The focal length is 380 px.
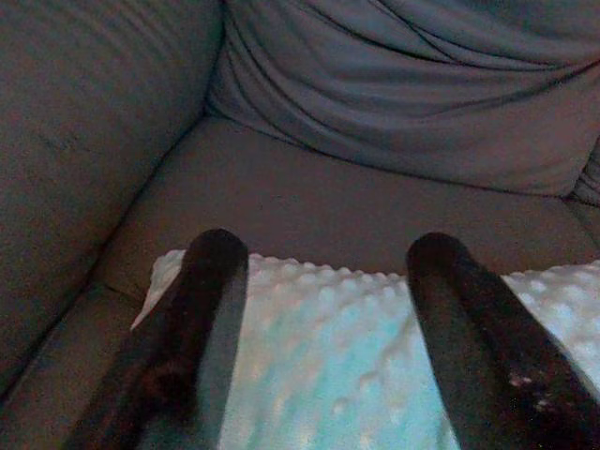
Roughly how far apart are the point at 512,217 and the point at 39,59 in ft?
1.52

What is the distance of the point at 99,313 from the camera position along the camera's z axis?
0.27 m

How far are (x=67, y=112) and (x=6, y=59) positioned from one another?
0.04 m

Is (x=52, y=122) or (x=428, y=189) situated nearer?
(x=52, y=122)

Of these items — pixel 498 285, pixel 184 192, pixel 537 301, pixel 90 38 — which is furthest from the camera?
pixel 184 192

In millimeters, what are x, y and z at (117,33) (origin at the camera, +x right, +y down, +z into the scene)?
(-151, -156, 306)

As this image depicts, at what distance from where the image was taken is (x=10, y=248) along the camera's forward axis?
0.699ft

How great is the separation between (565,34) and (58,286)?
1.608ft

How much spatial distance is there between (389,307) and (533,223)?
1.019 ft

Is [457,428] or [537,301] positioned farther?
[537,301]

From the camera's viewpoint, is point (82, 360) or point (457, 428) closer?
point (457, 428)

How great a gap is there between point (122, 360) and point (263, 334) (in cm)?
12.8

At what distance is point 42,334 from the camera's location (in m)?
0.24

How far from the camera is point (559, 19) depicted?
358 millimetres

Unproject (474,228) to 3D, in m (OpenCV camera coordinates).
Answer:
(0.185, 0.004, 0.406)

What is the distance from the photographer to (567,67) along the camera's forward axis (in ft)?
1.28

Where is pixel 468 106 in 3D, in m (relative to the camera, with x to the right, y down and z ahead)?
(0.178, -0.127, 0.405)

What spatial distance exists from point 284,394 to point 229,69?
388mm

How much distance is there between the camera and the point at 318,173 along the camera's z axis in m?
0.42

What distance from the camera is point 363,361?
17.9 cm

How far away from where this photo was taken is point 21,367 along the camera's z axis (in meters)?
0.23

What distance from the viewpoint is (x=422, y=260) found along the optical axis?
0.312 ft

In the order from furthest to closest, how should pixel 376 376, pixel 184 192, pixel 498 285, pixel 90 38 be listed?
pixel 184 192
pixel 90 38
pixel 376 376
pixel 498 285
